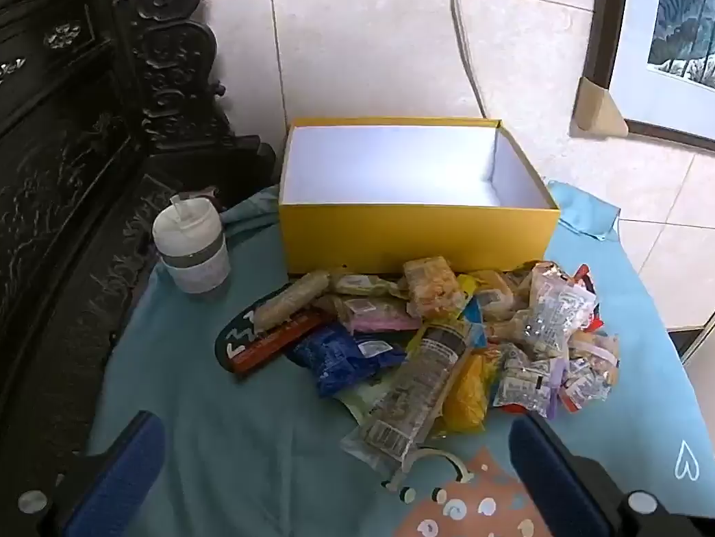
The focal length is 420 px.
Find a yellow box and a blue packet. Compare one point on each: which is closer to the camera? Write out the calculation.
Yellow box: pixel (387, 211), depth ≈ 43.8 cm
Blue packet: pixel (342, 360), depth ≈ 39.5 cm
Comparison: 39.5 < 43.8
Answer: blue packet
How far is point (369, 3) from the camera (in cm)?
47.5
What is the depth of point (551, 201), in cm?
44.5
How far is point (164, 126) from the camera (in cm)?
53.6
